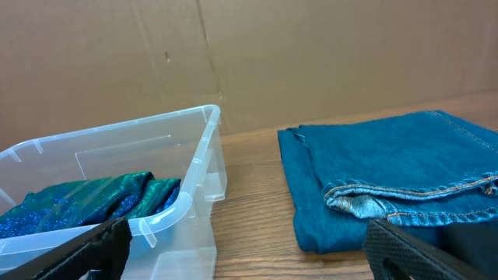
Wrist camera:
Relative to the gripper, the container seen at <166, 144> is on the left.
To line the gripper up with the jeans seen at <403, 169>, it needs to move 19.9 cm right.
In the pointing direction, the distance still to close between the jaws and the jeans seen at <403, 169> is 20.4 cm.
